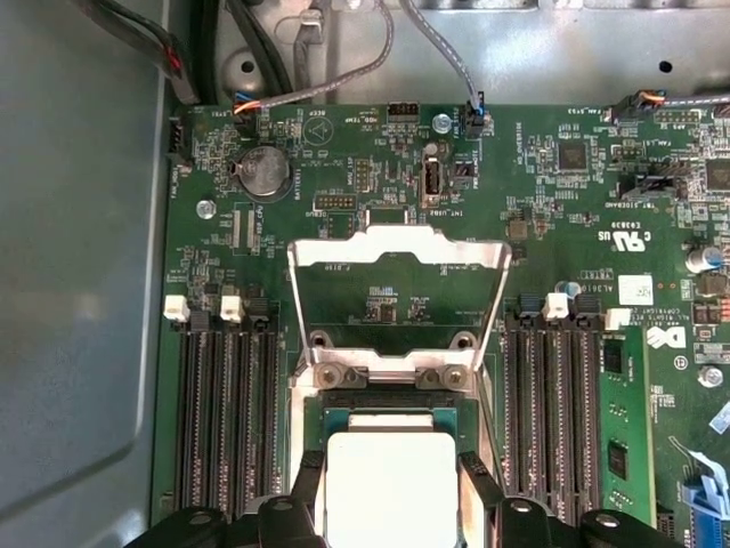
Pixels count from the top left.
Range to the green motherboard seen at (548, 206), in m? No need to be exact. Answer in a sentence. The camera sees the green motherboard seen at (548, 206) at a depth of 0.18 m.
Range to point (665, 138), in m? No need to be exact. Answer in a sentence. The camera sees point (665, 138) at a depth of 0.18 m.
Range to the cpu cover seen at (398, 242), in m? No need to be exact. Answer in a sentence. The camera sees the cpu cover seen at (398, 242) at a depth of 0.12 m.
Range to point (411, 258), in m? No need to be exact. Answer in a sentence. The camera sees point (411, 258) at a depth of 0.18 m.
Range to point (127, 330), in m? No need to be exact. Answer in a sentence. The camera sees point (127, 330) at a depth of 0.16 m.
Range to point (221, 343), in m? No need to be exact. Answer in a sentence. The camera sees point (221, 343) at a depth of 0.17 m.
